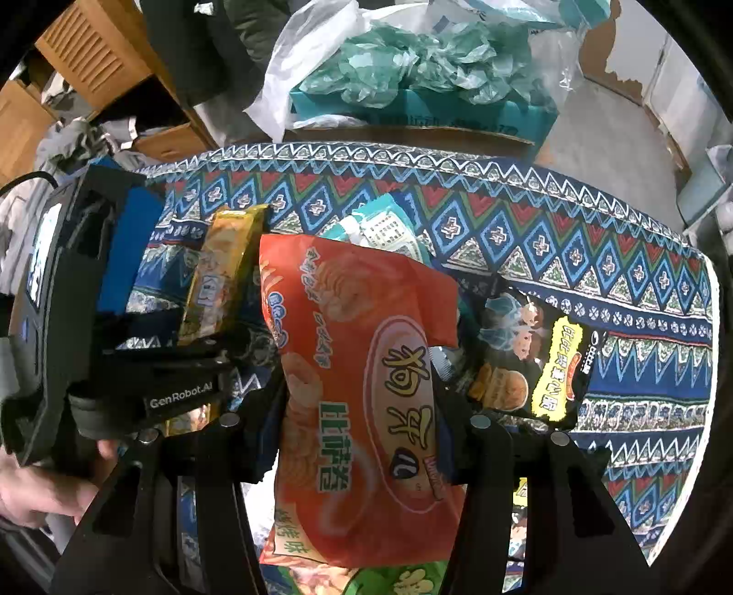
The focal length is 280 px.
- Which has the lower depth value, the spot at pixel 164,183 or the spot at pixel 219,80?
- the spot at pixel 164,183
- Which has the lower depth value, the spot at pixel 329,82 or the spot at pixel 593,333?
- the spot at pixel 593,333
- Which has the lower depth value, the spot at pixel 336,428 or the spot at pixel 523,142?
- the spot at pixel 336,428
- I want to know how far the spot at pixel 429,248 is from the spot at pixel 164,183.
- 324 mm
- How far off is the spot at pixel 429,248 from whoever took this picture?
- 201 mm
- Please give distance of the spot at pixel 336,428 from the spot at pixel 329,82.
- 335 mm
